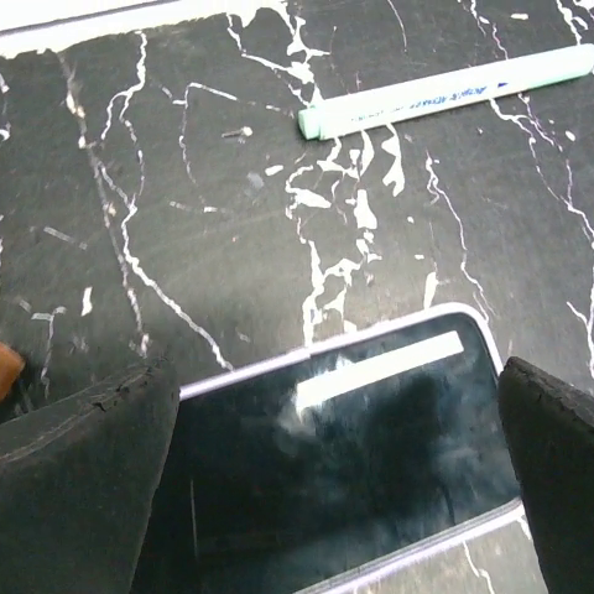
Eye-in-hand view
- jaw tip to the phone distance (centimetres): 4.1
